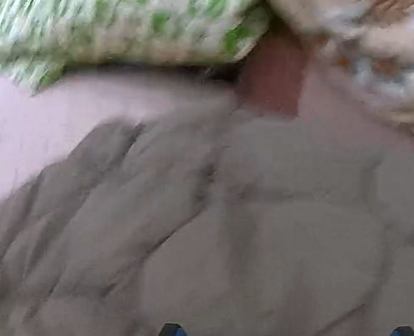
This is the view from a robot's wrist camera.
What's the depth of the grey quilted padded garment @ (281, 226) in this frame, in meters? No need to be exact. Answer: Approx. 0.17 m
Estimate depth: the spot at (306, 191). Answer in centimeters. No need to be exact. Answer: Approx. 19 cm
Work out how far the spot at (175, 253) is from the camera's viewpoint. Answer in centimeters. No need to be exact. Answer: Approx. 16 cm
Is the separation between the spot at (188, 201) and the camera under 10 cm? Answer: No
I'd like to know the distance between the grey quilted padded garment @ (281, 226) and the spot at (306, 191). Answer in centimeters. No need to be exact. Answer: Approx. 3 cm
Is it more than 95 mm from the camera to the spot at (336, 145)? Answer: Yes
